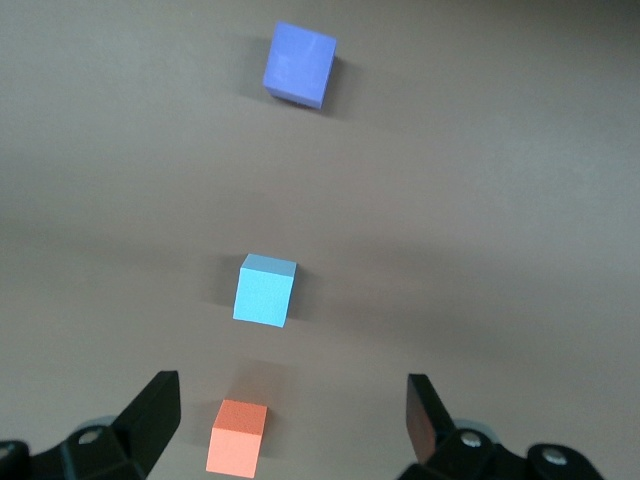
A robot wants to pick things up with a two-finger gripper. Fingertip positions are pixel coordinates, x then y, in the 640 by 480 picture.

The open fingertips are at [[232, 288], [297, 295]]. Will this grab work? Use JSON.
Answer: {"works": true}

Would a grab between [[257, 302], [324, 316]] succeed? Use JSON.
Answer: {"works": false, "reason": "finger_hits_object"}

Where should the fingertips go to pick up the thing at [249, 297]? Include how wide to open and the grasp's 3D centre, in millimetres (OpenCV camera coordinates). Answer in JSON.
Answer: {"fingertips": [[232, 282], [299, 295]], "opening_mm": 79, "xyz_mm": [-66, 55, 453]}

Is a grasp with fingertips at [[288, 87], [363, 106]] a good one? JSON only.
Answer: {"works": false, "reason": "finger_hits_object"}

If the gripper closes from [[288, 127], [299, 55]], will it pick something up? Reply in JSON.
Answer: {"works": false, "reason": "finger_hits_object"}

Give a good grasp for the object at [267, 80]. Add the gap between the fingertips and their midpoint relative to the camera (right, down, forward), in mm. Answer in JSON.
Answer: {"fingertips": [[262, 58], [337, 80]], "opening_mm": 81, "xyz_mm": [-23, -180, 403]}

